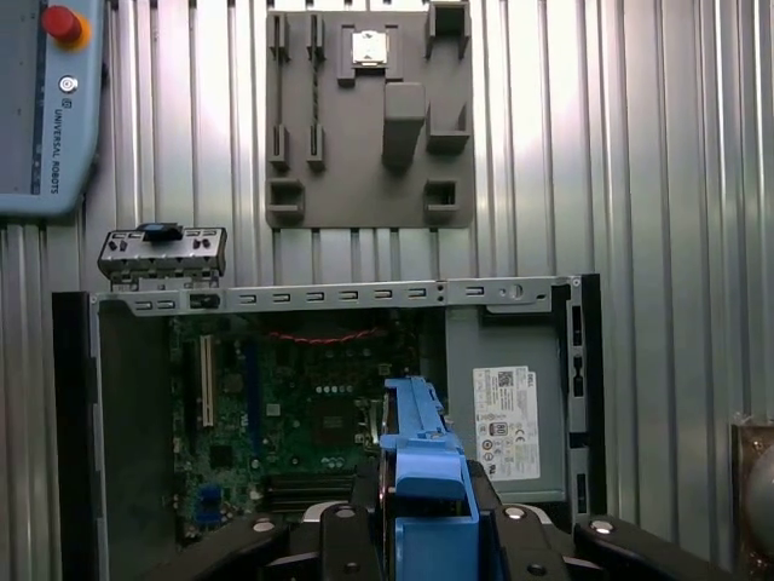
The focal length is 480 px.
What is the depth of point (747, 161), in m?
0.491
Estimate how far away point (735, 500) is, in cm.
48.5
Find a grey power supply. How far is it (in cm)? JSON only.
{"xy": [502, 387], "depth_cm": 32.7}
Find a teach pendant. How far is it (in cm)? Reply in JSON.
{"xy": [55, 108], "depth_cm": 44.8}
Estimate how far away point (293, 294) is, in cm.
31.1
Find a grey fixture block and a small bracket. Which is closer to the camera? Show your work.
Grey fixture block: pixel (369, 116), depth ≈ 47.6 cm
Small bracket: pixel (162, 252), depth ≈ 35.0 cm
Compare the depths: 35.0 < 47.6
Closer: small bracket
